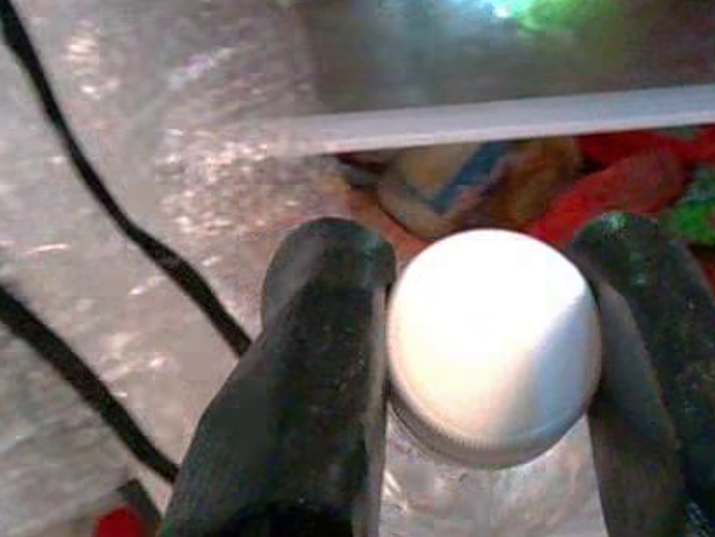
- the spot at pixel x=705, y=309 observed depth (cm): 7.1
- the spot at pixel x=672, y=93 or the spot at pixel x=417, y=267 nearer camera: spot at pixel x=417, y=267
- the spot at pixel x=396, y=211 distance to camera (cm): 57.9
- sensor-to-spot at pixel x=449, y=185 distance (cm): 56.0
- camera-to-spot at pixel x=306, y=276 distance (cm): 8.2
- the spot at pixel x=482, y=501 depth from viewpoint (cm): 10.5
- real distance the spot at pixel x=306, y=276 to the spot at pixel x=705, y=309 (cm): 4.3
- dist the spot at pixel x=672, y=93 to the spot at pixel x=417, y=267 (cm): 39.6
